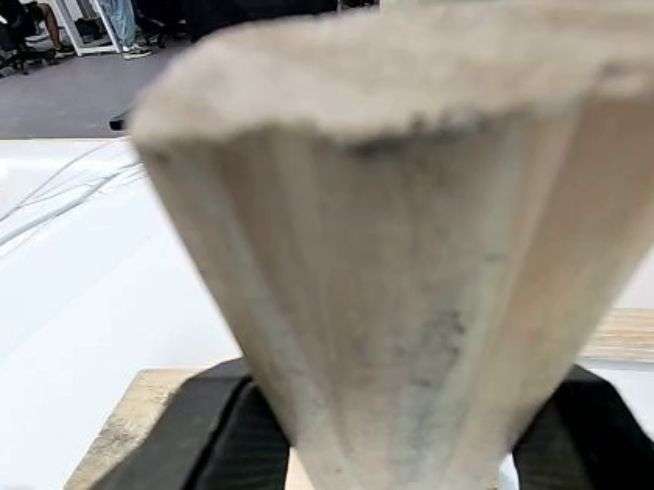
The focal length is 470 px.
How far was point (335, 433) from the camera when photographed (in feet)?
0.229

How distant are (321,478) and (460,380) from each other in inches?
1.90

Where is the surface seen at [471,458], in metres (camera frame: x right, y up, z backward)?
(0.025, -0.037, -0.074)

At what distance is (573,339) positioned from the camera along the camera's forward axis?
0.177ft

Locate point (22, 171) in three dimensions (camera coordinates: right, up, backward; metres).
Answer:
(-0.362, 0.081, -0.651)

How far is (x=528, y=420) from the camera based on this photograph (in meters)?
0.067

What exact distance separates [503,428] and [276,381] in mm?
36

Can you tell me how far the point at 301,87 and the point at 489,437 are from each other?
57 millimetres

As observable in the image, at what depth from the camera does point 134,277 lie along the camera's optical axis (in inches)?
16.65

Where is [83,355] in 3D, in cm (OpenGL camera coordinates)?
(-17.0, -8.0, -35.2)

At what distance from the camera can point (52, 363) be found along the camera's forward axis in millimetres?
351

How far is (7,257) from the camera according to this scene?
0.485 meters

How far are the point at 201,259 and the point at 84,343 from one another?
35.4 cm

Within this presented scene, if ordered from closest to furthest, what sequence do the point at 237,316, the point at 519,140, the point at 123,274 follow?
the point at 519,140 → the point at 237,316 → the point at 123,274

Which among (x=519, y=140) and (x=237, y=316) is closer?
(x=519, y=140)

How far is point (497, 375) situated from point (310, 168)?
0.117ft

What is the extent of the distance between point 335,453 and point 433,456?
0.055ft

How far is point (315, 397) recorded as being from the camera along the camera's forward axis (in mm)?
64

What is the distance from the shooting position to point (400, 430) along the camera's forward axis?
0.211 ft

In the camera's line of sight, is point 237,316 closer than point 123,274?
Yes

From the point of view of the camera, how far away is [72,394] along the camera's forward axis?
1.056 ft

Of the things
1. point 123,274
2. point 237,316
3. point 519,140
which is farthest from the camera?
point 123,274
